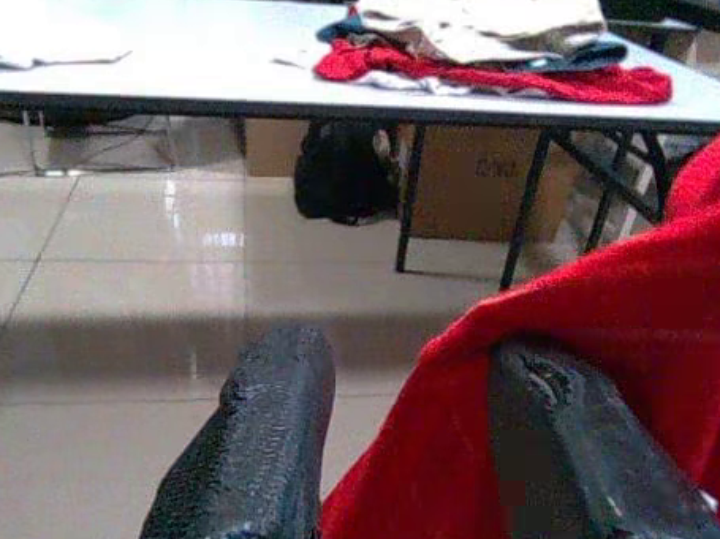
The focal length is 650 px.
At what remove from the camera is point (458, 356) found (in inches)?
3.71

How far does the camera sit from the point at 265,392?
7.3cm

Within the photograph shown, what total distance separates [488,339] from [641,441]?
0.029 meters

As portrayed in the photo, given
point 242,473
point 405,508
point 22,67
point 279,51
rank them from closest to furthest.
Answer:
1. point 242,473
2. point 405,508
3. point 22,67
4. point 279,51

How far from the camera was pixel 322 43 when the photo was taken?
100.1 centimetres

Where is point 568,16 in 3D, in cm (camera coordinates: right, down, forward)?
(29.4, -35.6, 91.5)

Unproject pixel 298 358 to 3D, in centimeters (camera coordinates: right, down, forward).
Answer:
(-0.8, 1.2, 8.3)

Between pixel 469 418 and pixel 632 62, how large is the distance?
3.610ft

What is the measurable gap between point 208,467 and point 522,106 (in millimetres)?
878

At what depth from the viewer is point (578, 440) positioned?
6.5 cm

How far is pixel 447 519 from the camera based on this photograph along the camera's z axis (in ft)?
0.343

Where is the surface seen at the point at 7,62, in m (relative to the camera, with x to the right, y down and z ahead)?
(-0.424, -0.248, 0.765)

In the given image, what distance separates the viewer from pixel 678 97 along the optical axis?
963 millimetres

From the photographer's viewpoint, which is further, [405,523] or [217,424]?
[405,523]

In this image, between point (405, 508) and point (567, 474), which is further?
point (405, 508)

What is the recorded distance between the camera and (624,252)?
7.7 centimetres

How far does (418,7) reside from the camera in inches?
38.96

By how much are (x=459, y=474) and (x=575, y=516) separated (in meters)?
0.041

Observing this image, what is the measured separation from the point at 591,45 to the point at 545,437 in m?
0.964

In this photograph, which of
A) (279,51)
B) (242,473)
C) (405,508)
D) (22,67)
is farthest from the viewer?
(279,51)

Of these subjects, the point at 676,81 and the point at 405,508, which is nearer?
the point at 405,508

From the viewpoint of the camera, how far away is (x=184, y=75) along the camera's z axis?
836 millimetres

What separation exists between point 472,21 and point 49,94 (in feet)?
1.958
